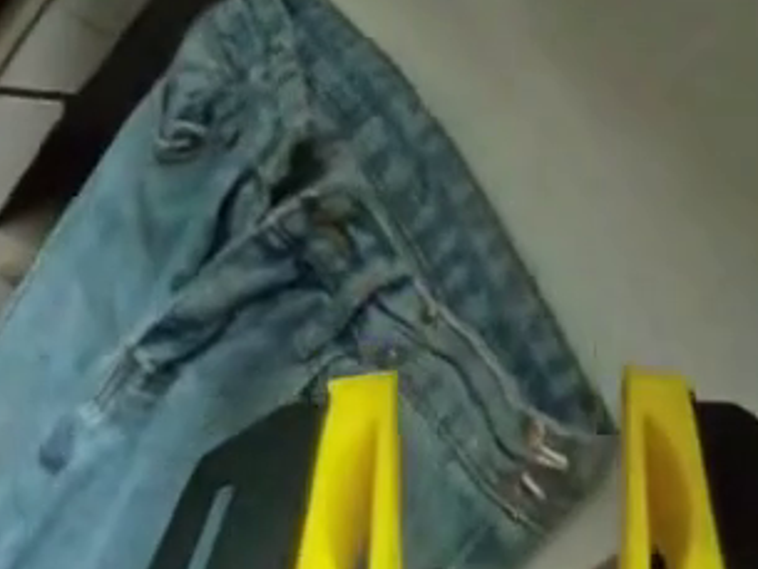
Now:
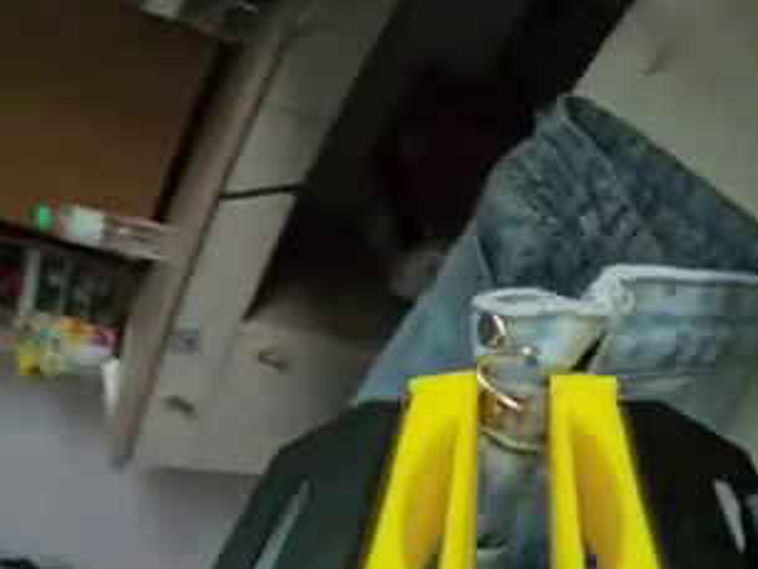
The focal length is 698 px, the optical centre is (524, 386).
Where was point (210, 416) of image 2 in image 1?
out of view
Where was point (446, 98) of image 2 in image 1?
hidden
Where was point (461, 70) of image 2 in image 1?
hidden
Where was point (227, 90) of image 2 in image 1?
out of view
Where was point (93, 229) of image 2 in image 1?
out of view
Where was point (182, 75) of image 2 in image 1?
out of view
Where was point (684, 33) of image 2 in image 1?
out of view
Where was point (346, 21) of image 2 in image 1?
out of view
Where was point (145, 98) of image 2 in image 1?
out of view
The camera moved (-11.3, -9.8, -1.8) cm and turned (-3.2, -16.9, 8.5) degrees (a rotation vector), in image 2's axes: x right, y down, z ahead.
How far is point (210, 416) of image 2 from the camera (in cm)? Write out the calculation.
In image 1: out of view, so can't triangulate
Depth by eye ≈ 131.5 cm
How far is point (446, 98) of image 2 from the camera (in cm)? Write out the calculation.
In image 1: hidden, so can't triangulate
Depth by eye ≈ 155.7 cm
